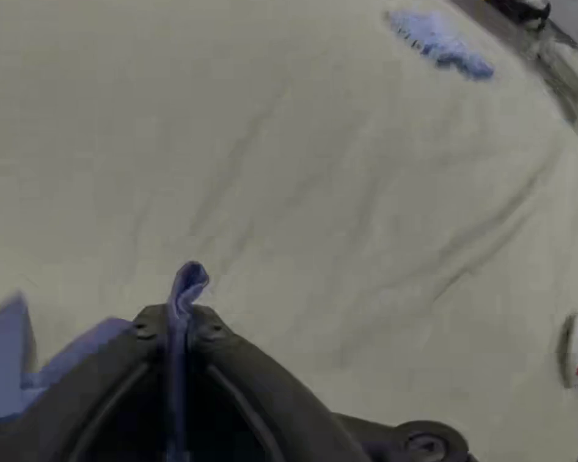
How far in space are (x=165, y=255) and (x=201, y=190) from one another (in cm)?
5.9

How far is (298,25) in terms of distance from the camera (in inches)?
16.42

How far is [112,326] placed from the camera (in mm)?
190

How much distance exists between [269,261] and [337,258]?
5.0 cm

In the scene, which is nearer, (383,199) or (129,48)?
(383,199)

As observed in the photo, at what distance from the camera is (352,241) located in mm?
264

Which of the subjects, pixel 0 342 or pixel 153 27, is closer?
pixel 0 342

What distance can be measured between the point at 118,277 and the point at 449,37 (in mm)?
591

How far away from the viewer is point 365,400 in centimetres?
21.1

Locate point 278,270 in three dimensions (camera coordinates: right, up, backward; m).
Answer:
(-0.007, -0.027, -0.240)

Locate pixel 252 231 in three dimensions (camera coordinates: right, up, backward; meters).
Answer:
(-0.026, 0.000, -0.249)

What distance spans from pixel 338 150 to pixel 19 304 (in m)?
0.281

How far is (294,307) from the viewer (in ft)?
0.754

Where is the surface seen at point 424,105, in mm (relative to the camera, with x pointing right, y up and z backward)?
(164, 133, -375)

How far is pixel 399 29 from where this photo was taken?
47.2 centimetres

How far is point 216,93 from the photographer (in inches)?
12.34

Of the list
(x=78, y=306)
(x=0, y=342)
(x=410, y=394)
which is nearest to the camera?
(x=0, y=342)

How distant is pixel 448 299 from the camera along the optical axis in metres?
0.259

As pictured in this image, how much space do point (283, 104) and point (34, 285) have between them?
0.268 m

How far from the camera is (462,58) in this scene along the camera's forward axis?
18.11 inches

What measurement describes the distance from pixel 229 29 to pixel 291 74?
11.7 cm

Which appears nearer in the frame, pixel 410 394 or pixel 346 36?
pixel 410 394

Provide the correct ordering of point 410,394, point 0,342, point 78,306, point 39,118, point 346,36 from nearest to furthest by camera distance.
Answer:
point 0,342
point 78,306
point 410,394
point 39,118
point 346,36
